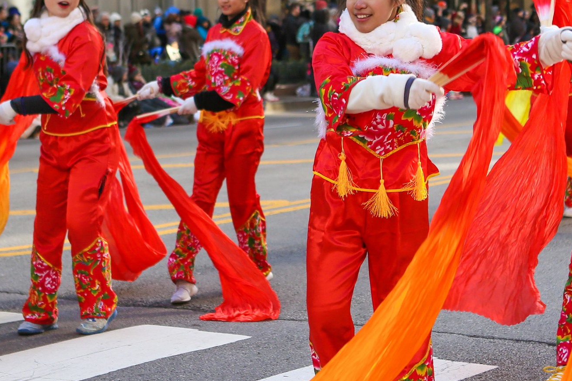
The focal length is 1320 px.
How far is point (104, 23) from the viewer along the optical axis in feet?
71.8

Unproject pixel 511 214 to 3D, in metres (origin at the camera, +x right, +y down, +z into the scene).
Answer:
(0.91, 0.10, 5.29)

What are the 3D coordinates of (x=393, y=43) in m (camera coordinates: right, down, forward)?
(0.38, -0.53, 4.67)

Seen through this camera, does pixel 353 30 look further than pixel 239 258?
No

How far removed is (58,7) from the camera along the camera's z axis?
7118mm

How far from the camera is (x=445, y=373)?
6.04 meters

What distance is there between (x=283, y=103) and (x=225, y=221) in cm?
1418

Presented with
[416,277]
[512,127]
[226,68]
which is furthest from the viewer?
[226,68]

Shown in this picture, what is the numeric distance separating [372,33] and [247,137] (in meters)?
3.52

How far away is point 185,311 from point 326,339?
3.16 meters

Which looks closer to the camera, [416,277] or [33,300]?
[416,277]

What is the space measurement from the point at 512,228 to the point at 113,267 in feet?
11.5

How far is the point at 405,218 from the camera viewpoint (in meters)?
4.70

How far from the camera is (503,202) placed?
5.32m

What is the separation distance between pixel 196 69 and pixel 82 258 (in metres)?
1.57

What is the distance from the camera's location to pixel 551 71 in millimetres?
5210

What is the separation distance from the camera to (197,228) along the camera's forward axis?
7.55 m

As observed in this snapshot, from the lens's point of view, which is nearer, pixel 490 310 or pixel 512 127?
pixel 490 310

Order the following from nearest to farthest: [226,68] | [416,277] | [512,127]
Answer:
[416,277]
[512,127]
[226,68]

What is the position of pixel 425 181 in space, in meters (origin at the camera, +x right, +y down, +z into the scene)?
(0.51, -0.03, 4.79)

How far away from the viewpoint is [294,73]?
2632cm

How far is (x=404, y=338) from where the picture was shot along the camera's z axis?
4374mm

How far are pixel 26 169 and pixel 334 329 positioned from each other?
11.1m
